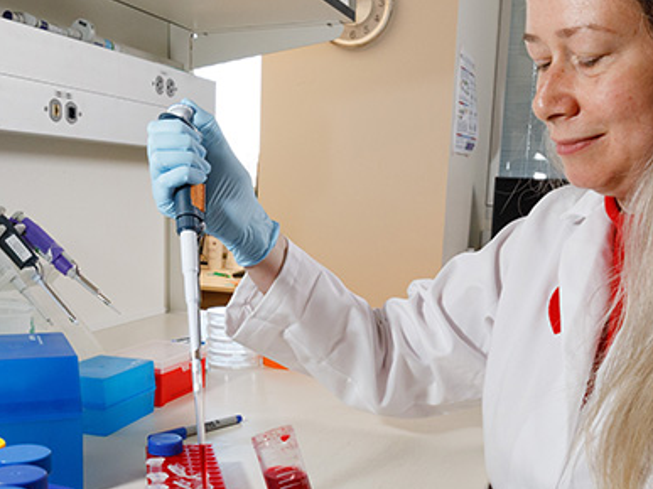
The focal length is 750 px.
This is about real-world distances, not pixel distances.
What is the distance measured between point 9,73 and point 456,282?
2.80 ft

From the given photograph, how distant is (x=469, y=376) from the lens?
1.23m

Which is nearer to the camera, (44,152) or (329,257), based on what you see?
(44,152)

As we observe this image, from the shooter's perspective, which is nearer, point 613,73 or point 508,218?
point 613,73

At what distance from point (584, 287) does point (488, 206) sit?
9.52ft

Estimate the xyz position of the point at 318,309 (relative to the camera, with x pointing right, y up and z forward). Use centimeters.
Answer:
(-1, -11, 123)

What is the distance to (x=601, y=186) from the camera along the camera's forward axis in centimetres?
93

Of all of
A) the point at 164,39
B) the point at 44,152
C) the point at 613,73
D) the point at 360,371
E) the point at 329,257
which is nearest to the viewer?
the point at 613,73

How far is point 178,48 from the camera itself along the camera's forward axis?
2136 millimetres

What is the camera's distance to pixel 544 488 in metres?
0.88

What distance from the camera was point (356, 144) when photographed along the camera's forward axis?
10.5 ft

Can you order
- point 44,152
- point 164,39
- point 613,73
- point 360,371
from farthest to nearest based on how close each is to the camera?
point 164,39, point 44,152, point 360,371, point 613,73

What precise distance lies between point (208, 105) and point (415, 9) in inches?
51.5

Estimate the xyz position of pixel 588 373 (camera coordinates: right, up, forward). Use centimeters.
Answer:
(32, -16, 89)

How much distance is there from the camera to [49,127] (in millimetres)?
1479

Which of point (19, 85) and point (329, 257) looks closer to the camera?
point (19, 85)

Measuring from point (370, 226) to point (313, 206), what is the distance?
27 centimetres

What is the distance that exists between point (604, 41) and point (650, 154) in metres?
0.14

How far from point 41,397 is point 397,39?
253cm

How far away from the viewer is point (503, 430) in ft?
3.23

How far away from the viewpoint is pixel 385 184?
3146 mm

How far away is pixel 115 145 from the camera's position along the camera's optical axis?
193 centimetres

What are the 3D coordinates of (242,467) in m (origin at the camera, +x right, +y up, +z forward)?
(-0.11, -0.31, 1.01)
